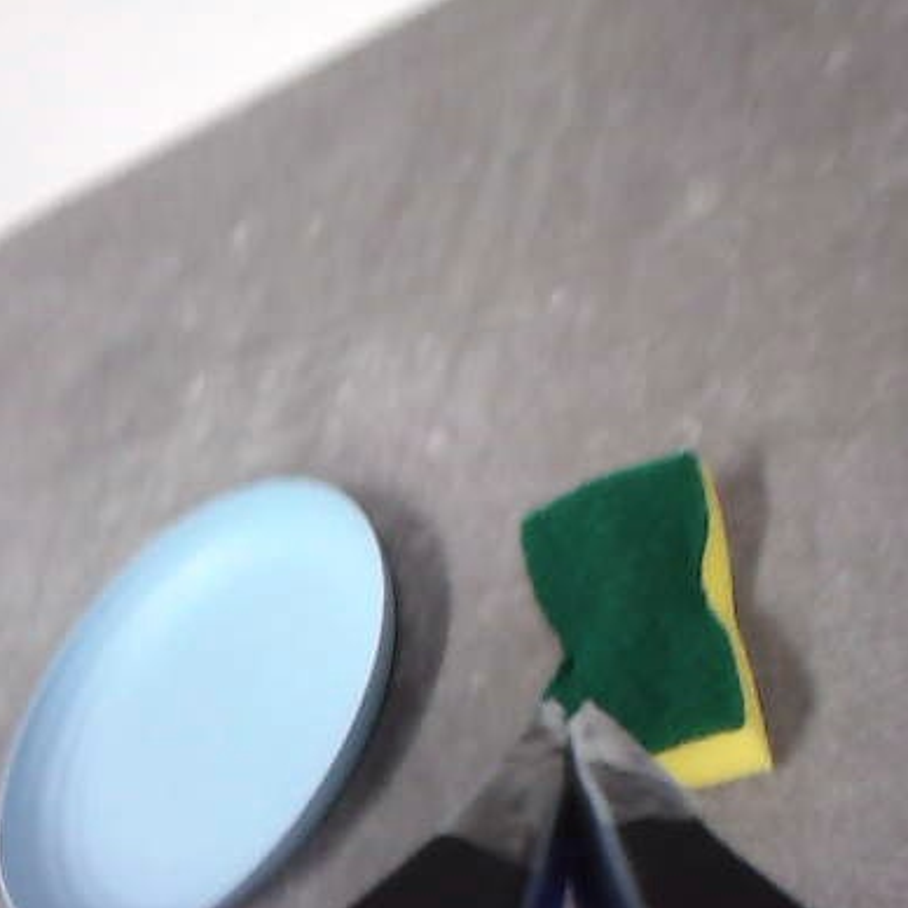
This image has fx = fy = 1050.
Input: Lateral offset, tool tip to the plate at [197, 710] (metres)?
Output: Left: 0.153 m
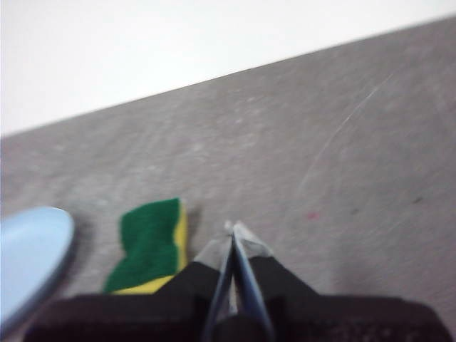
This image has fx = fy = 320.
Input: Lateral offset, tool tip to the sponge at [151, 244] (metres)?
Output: Left: 0.074 m
